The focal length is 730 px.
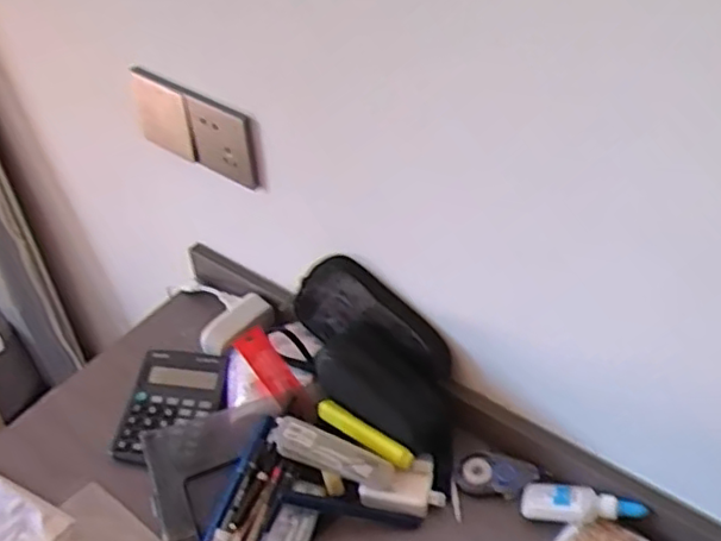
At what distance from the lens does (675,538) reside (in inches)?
26.25

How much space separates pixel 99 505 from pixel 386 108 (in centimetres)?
49.5

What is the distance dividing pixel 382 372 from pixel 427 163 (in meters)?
0.23

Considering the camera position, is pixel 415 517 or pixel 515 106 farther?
pixel 415 517

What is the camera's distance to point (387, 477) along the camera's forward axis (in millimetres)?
704

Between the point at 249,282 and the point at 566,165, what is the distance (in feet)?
1.40

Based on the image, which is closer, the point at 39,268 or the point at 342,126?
the point at 342,126

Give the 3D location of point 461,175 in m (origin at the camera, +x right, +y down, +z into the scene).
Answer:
(0.090, -0.085, 0.657)

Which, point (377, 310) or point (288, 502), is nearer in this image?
point (288, 502)

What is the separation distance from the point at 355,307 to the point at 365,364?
6.8 centimetres

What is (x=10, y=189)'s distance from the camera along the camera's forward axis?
127.4 centimetres

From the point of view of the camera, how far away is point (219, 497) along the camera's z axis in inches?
28.01

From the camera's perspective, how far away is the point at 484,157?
0.65 metres

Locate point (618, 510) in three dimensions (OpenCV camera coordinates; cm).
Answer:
(23.6, 22.0, 67.0)

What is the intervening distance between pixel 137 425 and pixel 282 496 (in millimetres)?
197

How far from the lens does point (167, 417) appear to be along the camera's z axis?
80.1cm

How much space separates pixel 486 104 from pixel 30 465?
1.964ft

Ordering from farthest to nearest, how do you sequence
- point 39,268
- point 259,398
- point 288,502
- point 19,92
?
point 39,268 > point 19,92 > point 259,398 > point 288,502

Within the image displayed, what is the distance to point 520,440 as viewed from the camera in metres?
0.73

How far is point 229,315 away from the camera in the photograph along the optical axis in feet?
2.86

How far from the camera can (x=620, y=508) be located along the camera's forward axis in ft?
2.20

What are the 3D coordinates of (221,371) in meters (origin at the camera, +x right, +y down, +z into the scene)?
(-0.156, 0.114, 0.821)

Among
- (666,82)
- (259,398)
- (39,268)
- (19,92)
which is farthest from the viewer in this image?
(39,268)
